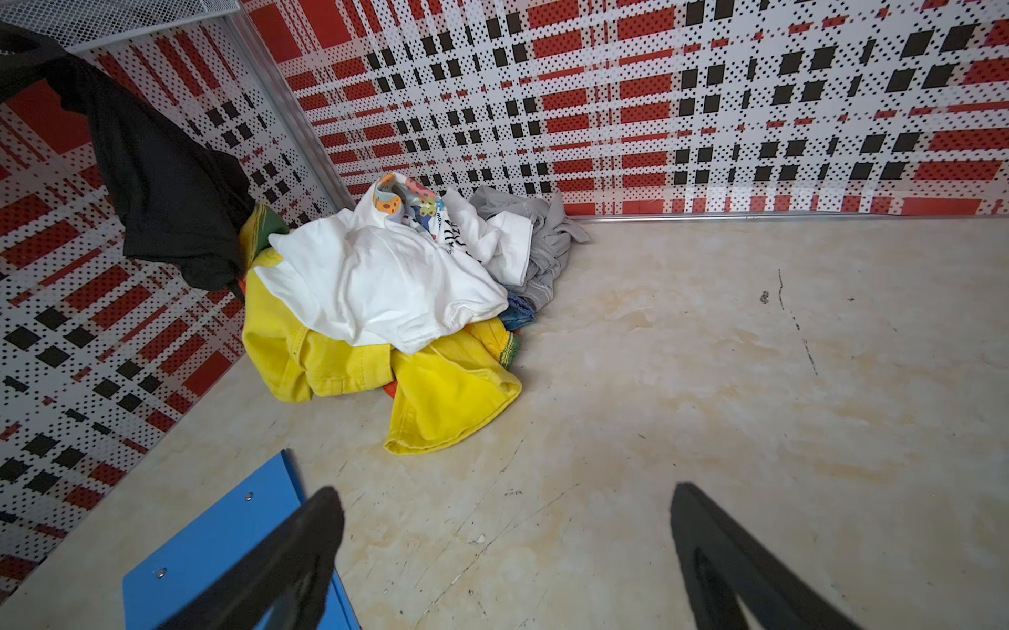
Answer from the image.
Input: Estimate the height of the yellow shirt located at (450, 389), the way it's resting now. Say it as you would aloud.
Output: Fifteen centimetres
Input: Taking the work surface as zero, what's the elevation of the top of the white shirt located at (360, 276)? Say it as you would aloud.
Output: Nineteen centimetres
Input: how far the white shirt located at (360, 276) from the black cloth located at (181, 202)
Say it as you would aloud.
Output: Nineteen centimetres
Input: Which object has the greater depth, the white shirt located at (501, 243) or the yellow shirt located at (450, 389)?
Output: The white shirt
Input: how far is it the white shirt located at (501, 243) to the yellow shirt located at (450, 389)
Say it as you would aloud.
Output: Eighteen centimetres
